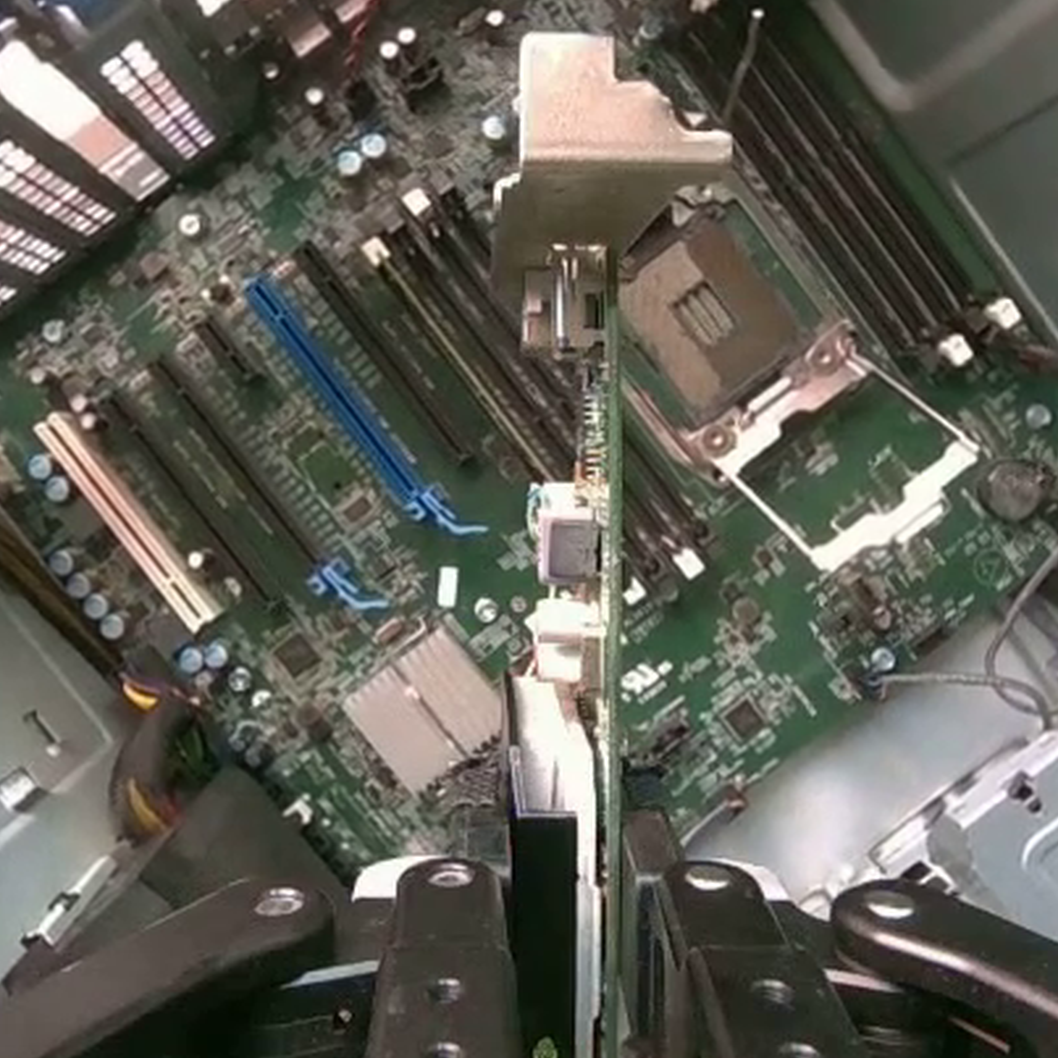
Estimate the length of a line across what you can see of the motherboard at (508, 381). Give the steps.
Actual span: about 29.3 cm
Edge pixels: (265, 80), (802, 746)
Span in pixels = sqrt((802 - 265)^2 + (746 - 80)^2) = 856 px
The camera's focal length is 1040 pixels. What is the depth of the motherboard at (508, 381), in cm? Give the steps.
Depth = focal length * actual span / span in pixels = 1040 * 29.3 / 856 = 35.6 cm
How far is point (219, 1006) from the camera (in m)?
0.093
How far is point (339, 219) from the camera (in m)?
0.349
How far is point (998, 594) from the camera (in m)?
0.364
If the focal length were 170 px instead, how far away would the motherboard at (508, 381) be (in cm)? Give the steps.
Depth = focal length * actual span / span in pixels = 170 * 29.3 / 856 = 5.8 cm
